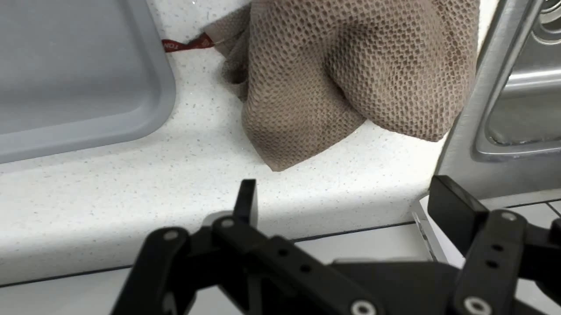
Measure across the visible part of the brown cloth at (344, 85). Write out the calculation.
True span: about 19.5 cm
Edge pixels: (232, 85), (470, 85)
Span in pixels = 470 - 232 = 238 px
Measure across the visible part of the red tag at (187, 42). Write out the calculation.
True span: about 3.8 cm
Edge pixels: (163, 47), (211, 39)
Span in pixels = sqrt((211 - 163)^2 + (47 - 39)^2) = 49 px
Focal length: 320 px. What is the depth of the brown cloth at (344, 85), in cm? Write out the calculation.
Depth = focal length * true span / span in pixels = 320 * 19.5 / 238 = 26.2 cm
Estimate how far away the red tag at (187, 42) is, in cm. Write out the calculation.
Depth = focal length * true span / span in pixels = 320 * 3.8 / 49 = 24.8 cm
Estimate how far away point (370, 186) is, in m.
0.412
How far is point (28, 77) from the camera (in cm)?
25.2
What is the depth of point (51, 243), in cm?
38.2
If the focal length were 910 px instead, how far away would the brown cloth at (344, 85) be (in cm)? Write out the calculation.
Depth = focal length * true span / span in pixels = 910 * 19.5 / 238 = 74.6 cm
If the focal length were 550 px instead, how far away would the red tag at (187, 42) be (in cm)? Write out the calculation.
Depth = focal length * true span / span in pixels = 550 * 3.8 / 49 = 42.7 cm
